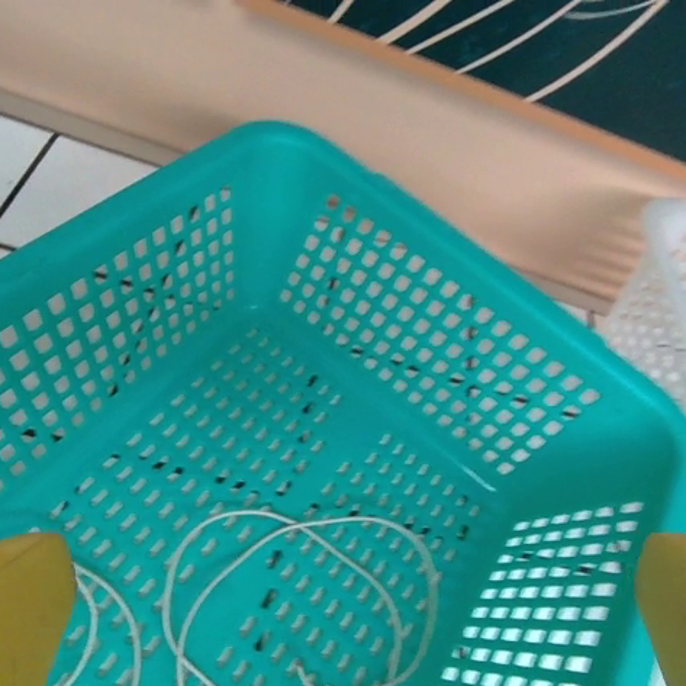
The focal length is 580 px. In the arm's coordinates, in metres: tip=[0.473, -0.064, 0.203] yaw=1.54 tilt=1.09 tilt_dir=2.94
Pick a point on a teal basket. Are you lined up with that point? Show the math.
Teal basket: pixel (424, 335)
Going straight down, the gripper lands at: (210, 668)
Gap right in the picture ≈ 0.084 m
Gap up in the picture ≈ 0.154 m
Picture right, in the arm's axes = (cos(yaw), sin(yaw)) = (cos(1.54), sin(1.54)) = (0.031, 1.000)
Picture up, in the arm's axes = (-sin(yaw), cos(yaw)) = (-1.000, 0.031)
Move = gap right × picture right + gap up × picture up = 0.084 × (0.031, 1.000) + 0.154 × (-1.000, 0.031) = (-0.151, 0.089) m
Goal = tip + move = (0.473, -0.064) + (-0.151, 0.089) = (0.322, 0.025) m
Length of the move = √((-0.151)² + 0.089²) = 0.175 m
Lined up (within 0.02 m)? 0.175 ≥ 0.02, so no
